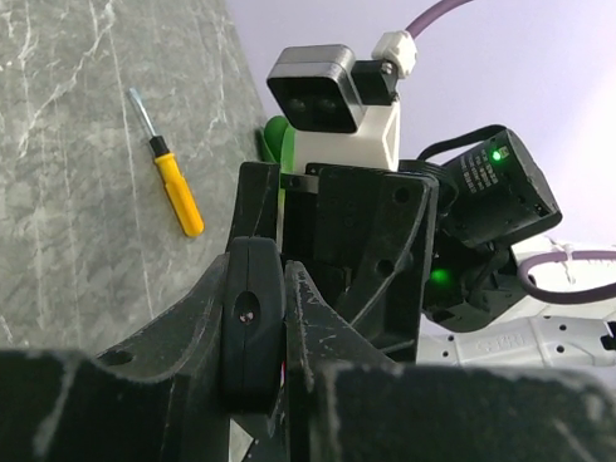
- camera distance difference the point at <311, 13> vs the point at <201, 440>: 71.5 cm
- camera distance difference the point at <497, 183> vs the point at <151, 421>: 22.3 cm
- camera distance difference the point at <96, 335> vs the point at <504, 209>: 4.7 cm
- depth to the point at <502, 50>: 74.1 cm
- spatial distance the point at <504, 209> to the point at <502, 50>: 56.4 cm
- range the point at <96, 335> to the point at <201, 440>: 28.0 cm
